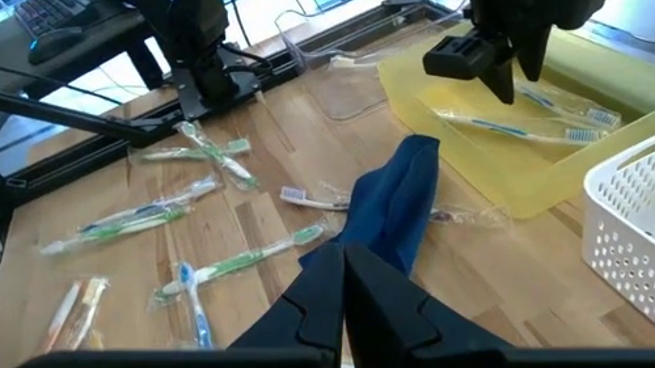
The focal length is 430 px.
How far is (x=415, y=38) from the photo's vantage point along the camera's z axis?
67.1 centimetres

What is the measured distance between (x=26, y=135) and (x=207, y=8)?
9.469ft

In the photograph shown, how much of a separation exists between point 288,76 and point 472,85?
284 millimetres

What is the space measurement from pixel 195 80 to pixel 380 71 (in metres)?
0.290

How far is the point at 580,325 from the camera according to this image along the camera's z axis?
31.9 centimetres

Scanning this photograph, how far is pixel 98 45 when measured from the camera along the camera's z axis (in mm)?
894

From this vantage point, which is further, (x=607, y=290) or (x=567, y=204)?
(x=567, y=204)

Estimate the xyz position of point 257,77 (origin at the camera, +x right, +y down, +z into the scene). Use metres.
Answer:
(-0.112, -0.169, 0.671)

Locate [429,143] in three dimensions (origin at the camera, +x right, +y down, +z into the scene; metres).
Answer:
(0.101, -0.041, 0.432)

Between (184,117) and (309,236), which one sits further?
(184,117)

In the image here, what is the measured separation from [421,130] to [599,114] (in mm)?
177

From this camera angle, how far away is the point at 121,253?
1.609 ft

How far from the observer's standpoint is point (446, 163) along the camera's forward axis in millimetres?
469

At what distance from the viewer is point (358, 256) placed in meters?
0.095

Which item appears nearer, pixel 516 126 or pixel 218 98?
pixel 516 126

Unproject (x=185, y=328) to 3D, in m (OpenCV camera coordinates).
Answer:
(-0.135, 0.137, 0.396)

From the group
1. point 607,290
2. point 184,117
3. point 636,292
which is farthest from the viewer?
point 184,117

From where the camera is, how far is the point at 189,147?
61.2 centimetres

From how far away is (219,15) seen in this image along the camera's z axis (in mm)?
576

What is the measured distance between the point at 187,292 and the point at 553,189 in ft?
1.158

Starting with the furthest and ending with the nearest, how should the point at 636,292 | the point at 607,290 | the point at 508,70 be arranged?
the point at 508,70
the point at 607,290
the point at 636,292

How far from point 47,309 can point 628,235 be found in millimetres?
544

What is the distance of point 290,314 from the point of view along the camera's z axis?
0.219ft
